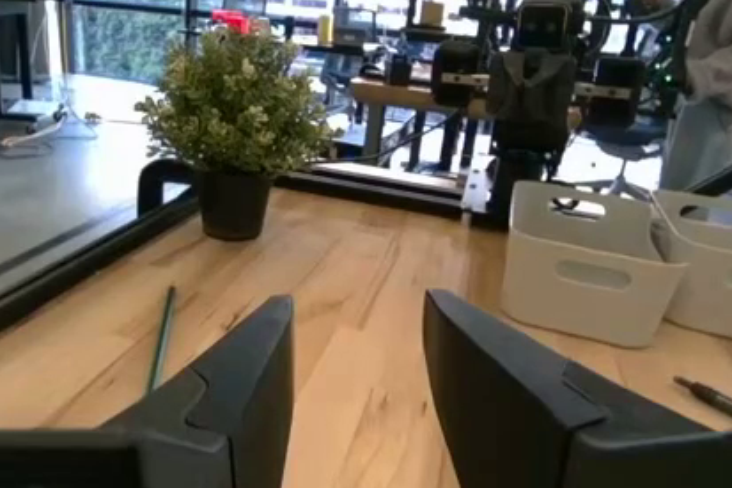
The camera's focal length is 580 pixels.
Getting the TCP in line with the black pen @ (709, 396) takes 28.9 centimetres right and 21.2 centimetres down.
The black pen @ (709, 396) lies ahead of the gripper tips, along the gripper axis, by 25.4 centimetres.
